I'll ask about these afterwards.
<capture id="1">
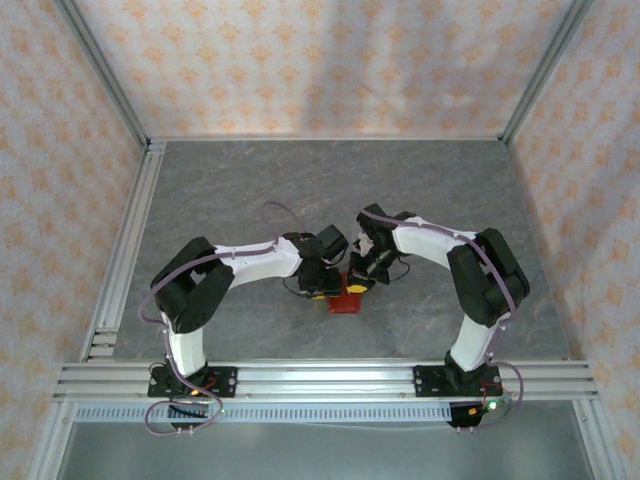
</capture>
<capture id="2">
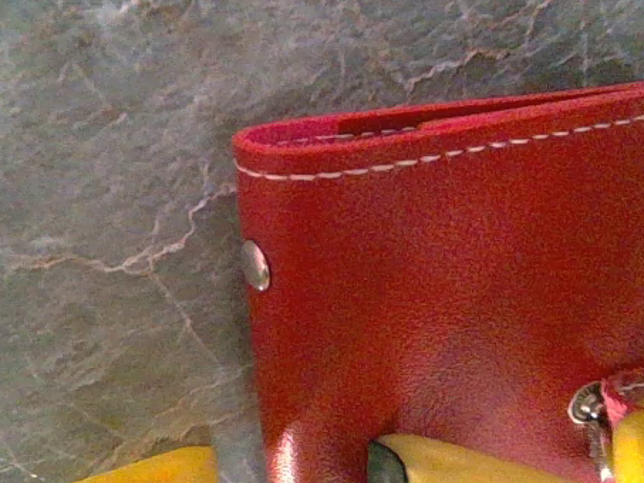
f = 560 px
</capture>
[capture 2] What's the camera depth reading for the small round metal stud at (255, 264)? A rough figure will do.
I'd estimate 7 cm.
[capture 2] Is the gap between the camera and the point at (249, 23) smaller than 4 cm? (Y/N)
N.
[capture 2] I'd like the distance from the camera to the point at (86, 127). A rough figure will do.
I'd estimate 7 cm.
